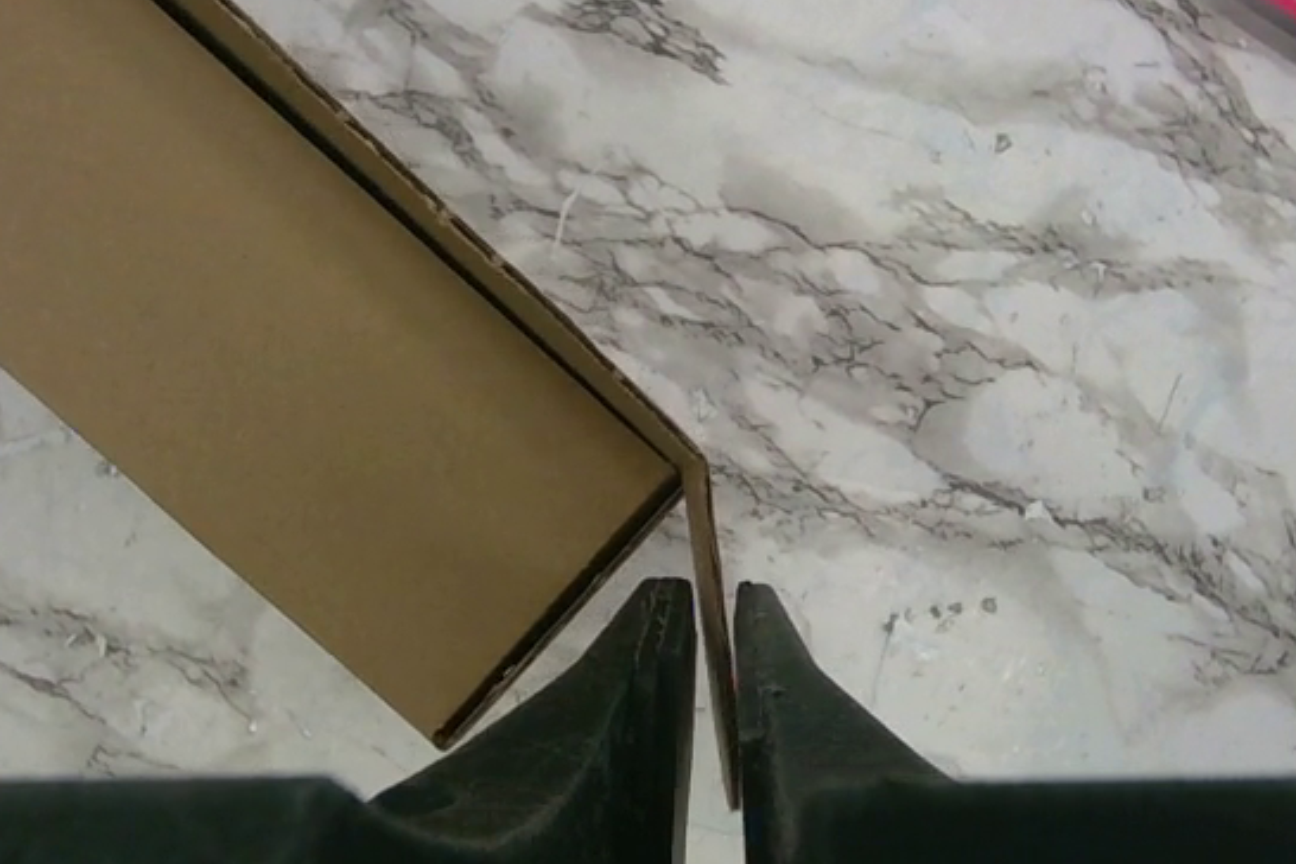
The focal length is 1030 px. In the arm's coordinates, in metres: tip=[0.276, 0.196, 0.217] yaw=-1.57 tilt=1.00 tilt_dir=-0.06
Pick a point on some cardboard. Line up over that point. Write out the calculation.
Cardboard: pixel (20, 98)
Going straight down, the gripper lands at: (685, 603)
Error right in the image ~ -0.112 m
Error up in the image ~ 0.082 m
Image right, in the arm's axes = (cos(yaw), sin(yaw)) = (cos(-1.57), sin(-1.57)) = (0.001, -1.000)
Image up, in the arm's axes = (-sin(yaw), cos(yaw)) = (1.000, 0.001)
Move = error right * image right + error up * image up = -0.112 * (0.001, -1.000) + 0.082 * (1.000, 0.001) = (0.082, 0.112) m
Target = tip + move = (0.276, 0.196) + (0.082, 0.112) = (0.358, 0.308) m
Length of the move = sqrt(0.082**2 + 0.112**2) = 0.139 m
Lined up already (within 0.02 m)? 0.139 >= 0.02, so no
